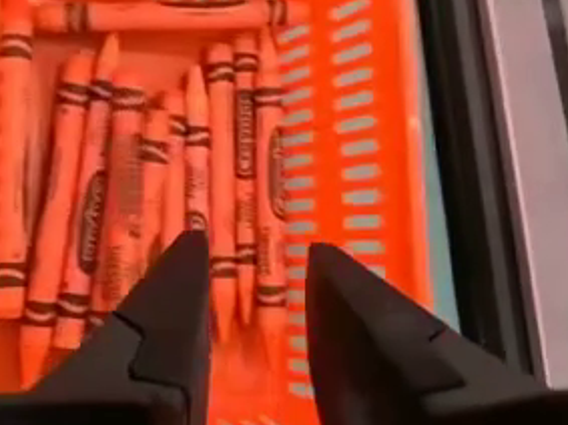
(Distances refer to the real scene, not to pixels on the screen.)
**Report the point-to-point distance between pixel (x=506, y=347) and pixel (x=79, y=101). No need to be exact.**
Roughly 17 cm.

**From the camera's point of view, which is nearer: pixel (x=9, y=33) or pixel (x=125, y=319)?**
Pixel (x=125, y=319).

**Seen from the camera, which is farther off, pixel (x=506, y=347) or pixel (x=79, y=101)?**
Pixel (x=506, y=347).

**Checking: how far is pixel (x=173, y=57) from my camera right now? No need to be exact.**
Roughly 19 cm.

**Please report the distance between the lens and pixel (x=233, y=353). No need to be exact.**
Roughly 20 cm.

**Estimate depth: pixel (x=306, y=49). No need to be exact.**
Roughly 20 cm.

